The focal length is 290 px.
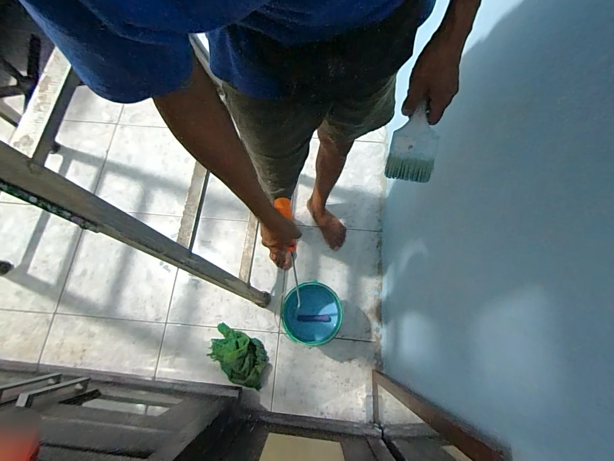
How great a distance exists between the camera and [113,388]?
85.5 cm

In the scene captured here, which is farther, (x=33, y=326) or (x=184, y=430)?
(x=33, y=326)

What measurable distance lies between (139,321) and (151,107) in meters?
0.978

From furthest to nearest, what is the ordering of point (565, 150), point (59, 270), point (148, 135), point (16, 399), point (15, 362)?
point (148, 135) > point (59, 270) > point (15, 362) > point (16, 399) > point (565, 150)

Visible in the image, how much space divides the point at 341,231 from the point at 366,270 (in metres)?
0.178

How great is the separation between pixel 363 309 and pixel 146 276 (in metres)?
0.826

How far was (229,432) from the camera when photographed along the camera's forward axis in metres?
0.763

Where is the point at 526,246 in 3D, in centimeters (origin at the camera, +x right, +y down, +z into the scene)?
(32.3, 2.3, 42.6)

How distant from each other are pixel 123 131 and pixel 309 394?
1.329 m

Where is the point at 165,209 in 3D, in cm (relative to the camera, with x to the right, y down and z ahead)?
(-56.5, -8.4, 115.4)

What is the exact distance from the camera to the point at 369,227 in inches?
45.30

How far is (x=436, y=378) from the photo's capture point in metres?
0.589

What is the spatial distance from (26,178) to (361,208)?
3.297 feet

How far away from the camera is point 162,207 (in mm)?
1152

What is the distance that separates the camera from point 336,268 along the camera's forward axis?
1.098 meters

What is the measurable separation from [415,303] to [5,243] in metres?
1.586

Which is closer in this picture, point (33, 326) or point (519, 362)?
point (519, 362)

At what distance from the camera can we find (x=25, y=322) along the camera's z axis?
106.4cm

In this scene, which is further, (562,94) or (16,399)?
(16,399)

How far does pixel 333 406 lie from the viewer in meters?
0.970

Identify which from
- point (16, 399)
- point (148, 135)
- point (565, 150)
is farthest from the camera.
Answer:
point (148, 135)

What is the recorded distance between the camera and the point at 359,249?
1126 millimetres

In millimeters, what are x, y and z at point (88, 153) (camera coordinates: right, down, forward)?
(-931, -327, 1232)
